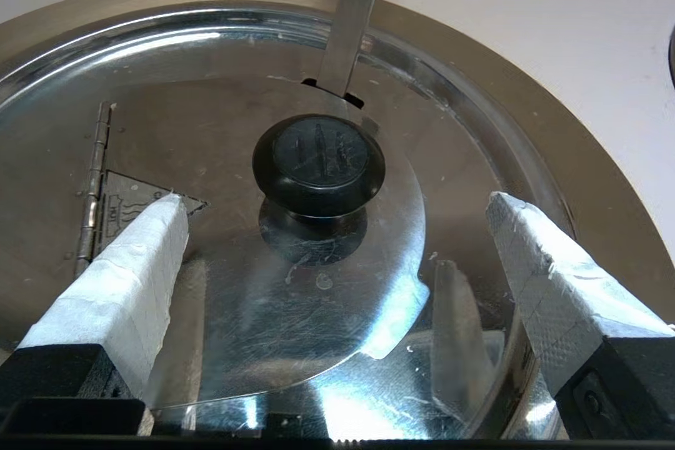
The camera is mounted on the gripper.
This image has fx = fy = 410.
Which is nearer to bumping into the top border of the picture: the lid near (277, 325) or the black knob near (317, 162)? the black knob
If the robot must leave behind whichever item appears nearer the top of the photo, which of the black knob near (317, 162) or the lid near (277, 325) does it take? the lid
